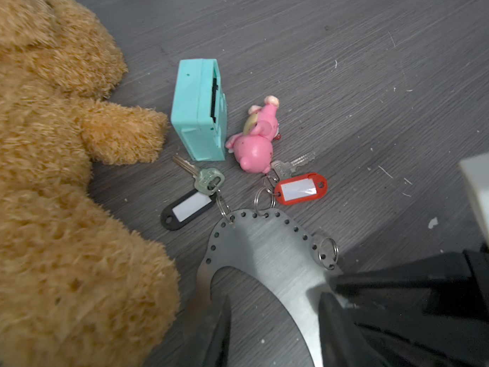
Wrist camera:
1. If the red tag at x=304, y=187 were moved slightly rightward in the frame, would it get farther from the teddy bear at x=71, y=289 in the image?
Yes
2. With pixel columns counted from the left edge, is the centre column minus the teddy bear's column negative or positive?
Positive
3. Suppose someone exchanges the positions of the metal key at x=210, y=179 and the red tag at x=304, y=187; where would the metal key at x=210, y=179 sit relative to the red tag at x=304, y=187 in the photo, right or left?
Right
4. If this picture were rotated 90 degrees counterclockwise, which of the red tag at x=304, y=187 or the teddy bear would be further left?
The red tag
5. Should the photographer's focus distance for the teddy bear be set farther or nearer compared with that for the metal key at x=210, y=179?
Nearer
